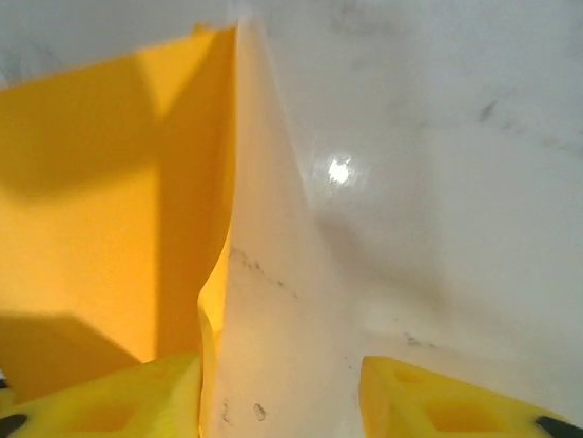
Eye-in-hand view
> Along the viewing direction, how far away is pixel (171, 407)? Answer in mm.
I'd estimate 69 millimetres.
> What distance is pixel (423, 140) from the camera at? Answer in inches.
The camera is 3.5 inches from pixel (423, 140).
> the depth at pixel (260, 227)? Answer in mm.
It's roughly 118 millimetres from the lens.
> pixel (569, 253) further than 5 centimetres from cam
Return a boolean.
true
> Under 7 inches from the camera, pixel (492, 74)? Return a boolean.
true
